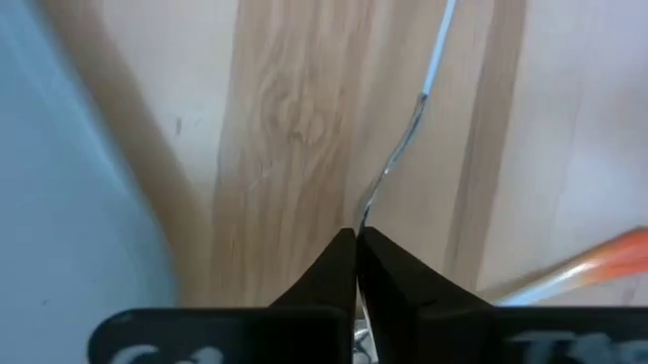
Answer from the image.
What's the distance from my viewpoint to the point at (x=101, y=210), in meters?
0.111 m.
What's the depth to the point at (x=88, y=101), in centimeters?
10.7 cm.
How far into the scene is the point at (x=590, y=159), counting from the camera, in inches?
5.1 in.
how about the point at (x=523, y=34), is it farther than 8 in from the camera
No.
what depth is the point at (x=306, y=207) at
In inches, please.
4.8 in.
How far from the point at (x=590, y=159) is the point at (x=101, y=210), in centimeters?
18.4 cm.
